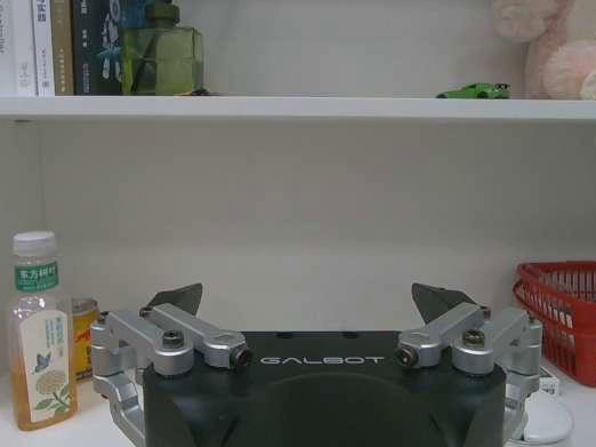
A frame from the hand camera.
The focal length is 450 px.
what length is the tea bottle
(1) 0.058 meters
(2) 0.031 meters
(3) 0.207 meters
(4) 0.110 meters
(3)
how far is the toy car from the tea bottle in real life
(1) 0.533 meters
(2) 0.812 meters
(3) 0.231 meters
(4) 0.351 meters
(1)
